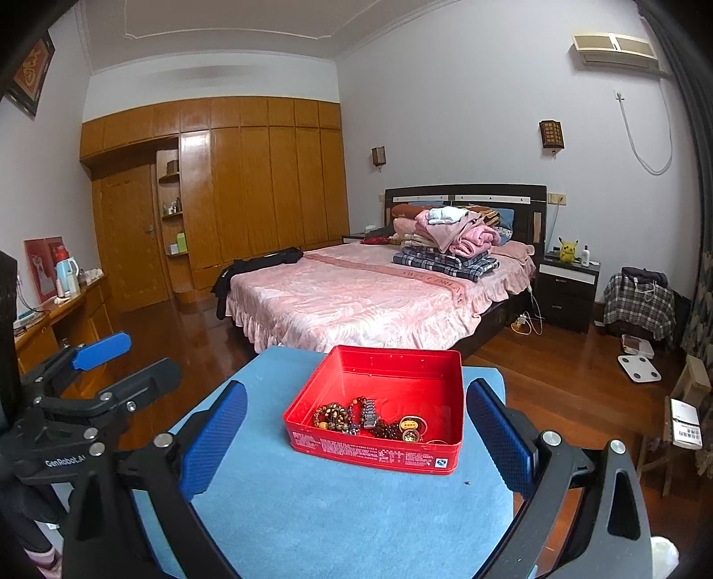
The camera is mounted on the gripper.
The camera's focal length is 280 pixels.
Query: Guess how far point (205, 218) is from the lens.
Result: It's about 272.3 centimetres away.
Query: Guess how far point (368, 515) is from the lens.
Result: It's about 25.8 centimetres away.
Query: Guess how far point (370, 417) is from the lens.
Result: It's about 41.1 centimetres away.
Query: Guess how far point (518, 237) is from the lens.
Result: It's about 200.6 centimetres away.
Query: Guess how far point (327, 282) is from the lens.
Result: It's about 140.4 centimetres away.
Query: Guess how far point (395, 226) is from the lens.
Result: It's about 202.8 centimetres away.
